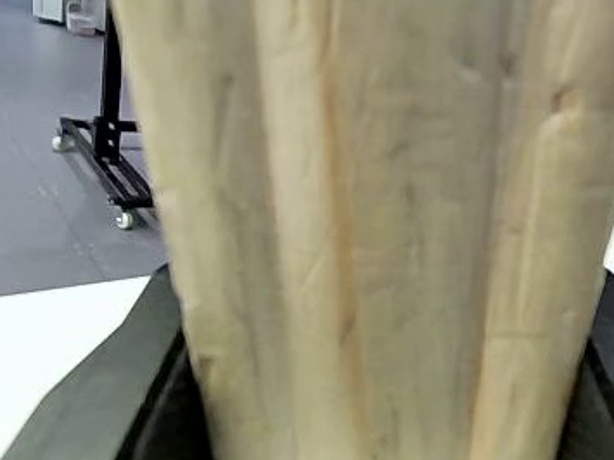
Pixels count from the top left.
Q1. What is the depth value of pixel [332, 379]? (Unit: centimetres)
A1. 6.2

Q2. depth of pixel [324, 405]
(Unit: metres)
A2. 0.064

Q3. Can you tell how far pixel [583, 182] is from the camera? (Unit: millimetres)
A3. 48

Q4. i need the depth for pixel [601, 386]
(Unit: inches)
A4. 2.2

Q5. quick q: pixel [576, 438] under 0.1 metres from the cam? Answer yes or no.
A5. yes

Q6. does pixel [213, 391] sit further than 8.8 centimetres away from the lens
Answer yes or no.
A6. no

